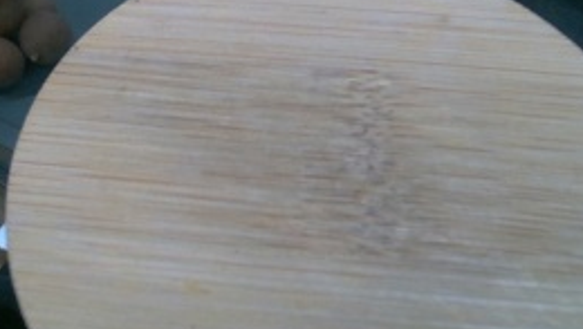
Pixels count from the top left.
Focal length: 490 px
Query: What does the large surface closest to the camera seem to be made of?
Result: Bamboo or light wood
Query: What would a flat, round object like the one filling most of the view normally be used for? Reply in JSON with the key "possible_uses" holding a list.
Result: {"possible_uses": ["covering a container", "serving or cutting food on"]}
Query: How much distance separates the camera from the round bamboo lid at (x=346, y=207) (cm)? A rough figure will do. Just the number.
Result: 7
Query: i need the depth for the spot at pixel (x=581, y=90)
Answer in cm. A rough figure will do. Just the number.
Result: 8
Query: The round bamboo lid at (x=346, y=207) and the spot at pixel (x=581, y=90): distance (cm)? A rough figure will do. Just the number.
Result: 4
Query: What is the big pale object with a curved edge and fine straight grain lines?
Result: A round board or lid
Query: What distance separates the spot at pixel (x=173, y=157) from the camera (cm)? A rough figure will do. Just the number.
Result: 7
